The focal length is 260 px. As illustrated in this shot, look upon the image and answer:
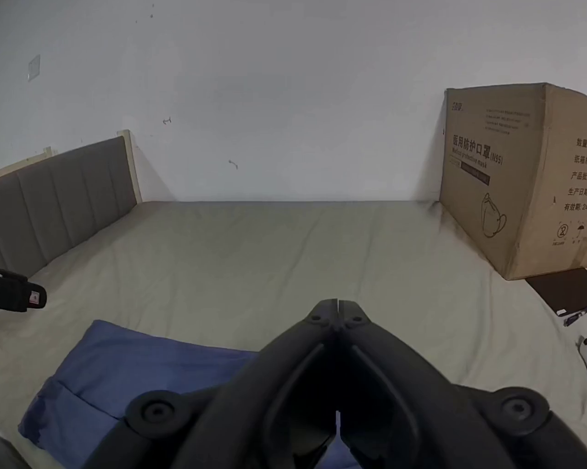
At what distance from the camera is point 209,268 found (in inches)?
27.42

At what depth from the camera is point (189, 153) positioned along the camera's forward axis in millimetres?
1135

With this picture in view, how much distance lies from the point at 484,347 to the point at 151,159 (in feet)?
4.808

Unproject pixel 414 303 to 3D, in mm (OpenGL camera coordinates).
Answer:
(253, -156, -510)

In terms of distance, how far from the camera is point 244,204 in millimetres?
1121

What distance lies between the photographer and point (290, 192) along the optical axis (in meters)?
1.136

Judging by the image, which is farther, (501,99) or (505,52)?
(505,52)

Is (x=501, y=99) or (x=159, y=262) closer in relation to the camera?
(x=501, y=99)

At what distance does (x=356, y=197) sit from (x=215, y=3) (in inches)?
42.56

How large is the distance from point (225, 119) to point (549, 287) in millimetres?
1289

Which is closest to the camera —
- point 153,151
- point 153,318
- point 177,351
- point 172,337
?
point 177,351

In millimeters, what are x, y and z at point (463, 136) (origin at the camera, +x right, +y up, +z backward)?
(596, 335, -739)

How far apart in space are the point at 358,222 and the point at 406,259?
0.883ft

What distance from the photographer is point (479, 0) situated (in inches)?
22.25

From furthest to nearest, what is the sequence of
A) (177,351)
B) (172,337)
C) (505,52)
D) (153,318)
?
(505,52) > (153,318) > (172,337) > (177,351)

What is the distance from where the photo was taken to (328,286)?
23.66 inches

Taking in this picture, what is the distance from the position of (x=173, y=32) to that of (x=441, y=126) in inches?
50.39

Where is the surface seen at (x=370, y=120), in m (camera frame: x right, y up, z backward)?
(0.301, 0.450, -0.934)

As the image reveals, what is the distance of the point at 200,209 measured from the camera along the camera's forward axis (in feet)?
3.630

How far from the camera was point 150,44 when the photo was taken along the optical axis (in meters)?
0.911

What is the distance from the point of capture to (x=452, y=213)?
88.0 cm

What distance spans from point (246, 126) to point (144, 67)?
0.641 meters

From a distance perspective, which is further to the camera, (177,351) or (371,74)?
(371,74)
